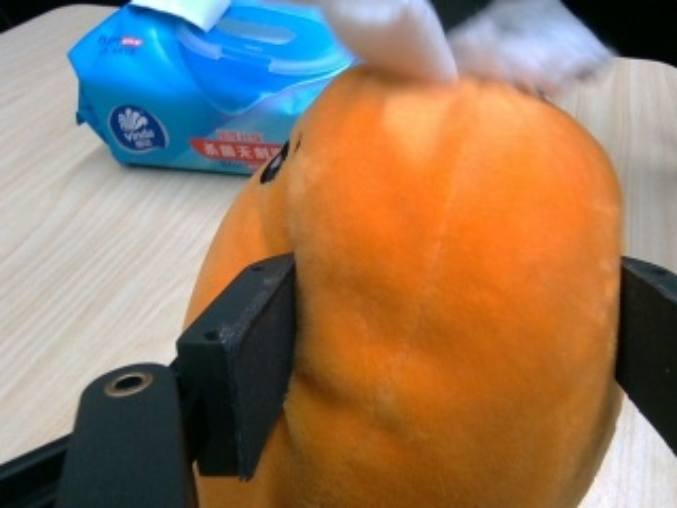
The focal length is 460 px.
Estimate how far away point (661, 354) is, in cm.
7.8
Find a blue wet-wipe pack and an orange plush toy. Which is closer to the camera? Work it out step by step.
Blue wet-wipe pack: pixel (197, 96), depth ≈ 23.3 cm
Orange plush toy: pixel (436, 197), depth ≈ 7.5 cm
Compare the depths: 7.5 < 23.3
Answer: orange plush toy
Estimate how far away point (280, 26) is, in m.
0.27
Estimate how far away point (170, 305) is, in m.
0.21
